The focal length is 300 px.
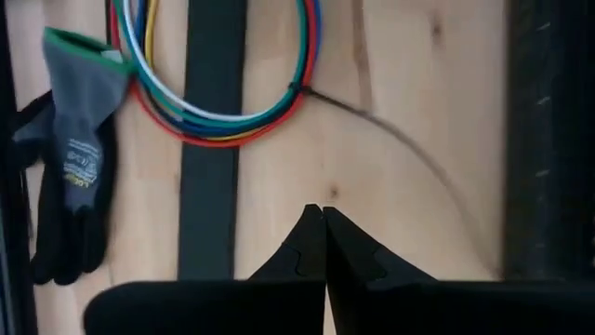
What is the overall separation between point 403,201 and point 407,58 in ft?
0.350

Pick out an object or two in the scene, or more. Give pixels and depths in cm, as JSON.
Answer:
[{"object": "flat black bar", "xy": [209, 195], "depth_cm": 26.0}]

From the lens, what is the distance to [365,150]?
0.758 feet

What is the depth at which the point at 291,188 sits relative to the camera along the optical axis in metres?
0.245

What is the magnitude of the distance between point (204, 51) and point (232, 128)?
7.2cm

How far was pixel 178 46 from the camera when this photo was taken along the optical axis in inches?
10.40

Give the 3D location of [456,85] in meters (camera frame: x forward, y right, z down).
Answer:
(0.216, 0.113, -0.062)

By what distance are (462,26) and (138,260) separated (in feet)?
1.091

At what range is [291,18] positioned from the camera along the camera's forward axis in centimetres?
24.1

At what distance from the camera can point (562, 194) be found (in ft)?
0.663

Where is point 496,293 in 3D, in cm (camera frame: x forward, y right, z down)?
(3.5, 2.3, 1.4)

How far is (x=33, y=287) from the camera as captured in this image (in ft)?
1.002

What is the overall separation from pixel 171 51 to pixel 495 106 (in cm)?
26.5

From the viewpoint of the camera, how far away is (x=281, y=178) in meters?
0.246

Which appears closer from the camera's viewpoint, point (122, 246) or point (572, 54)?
point (572, 54)

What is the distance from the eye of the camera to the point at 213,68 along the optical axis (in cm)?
25.7

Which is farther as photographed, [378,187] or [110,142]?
[110,142]
